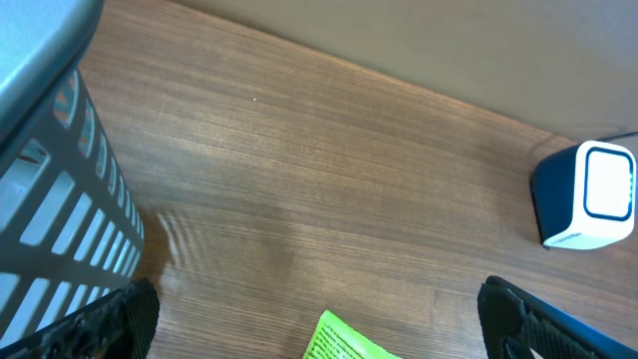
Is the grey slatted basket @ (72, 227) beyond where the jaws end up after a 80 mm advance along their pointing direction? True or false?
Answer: false
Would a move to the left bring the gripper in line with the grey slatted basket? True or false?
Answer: true
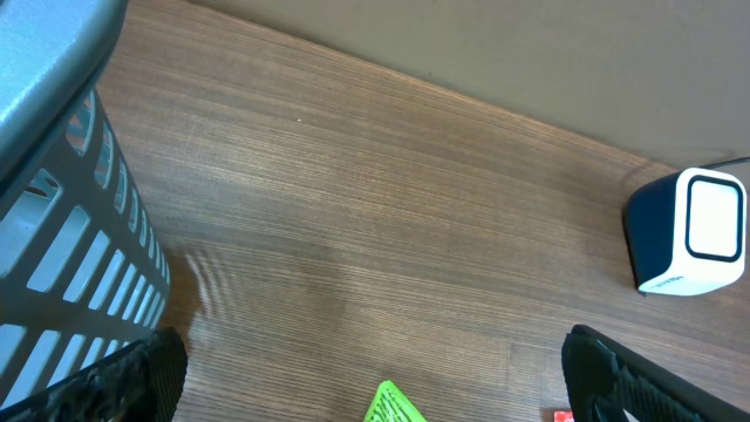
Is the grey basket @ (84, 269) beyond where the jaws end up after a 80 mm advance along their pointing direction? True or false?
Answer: false
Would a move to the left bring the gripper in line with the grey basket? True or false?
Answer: true
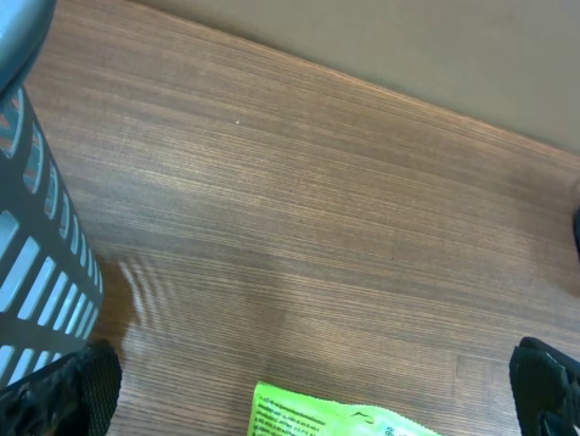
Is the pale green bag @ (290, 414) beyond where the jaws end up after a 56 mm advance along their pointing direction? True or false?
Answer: true
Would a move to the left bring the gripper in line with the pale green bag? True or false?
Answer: true
